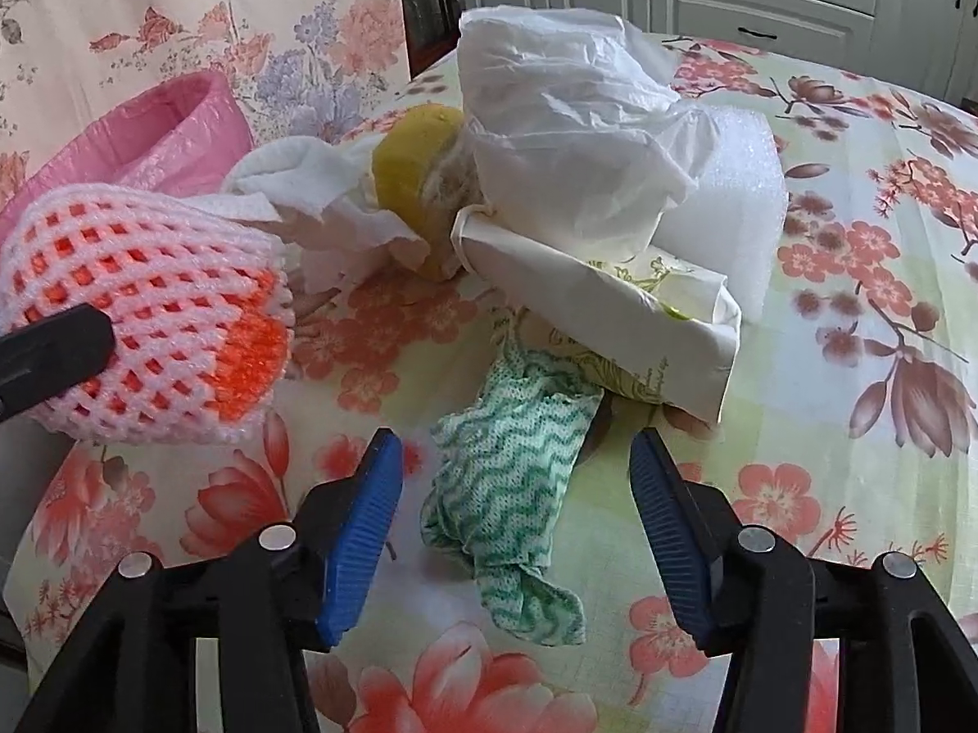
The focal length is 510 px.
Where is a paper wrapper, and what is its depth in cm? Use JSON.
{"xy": [654, 314], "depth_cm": 13.5}
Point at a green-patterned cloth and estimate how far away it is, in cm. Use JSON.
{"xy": [509, 450], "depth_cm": 13.2}
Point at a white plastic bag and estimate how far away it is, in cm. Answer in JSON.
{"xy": [586, 147], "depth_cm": 12.1}
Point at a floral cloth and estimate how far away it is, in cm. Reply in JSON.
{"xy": [868, 391], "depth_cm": 15.7}
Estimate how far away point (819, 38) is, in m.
1.18
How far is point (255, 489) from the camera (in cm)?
17.0
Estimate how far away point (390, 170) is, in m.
0.18
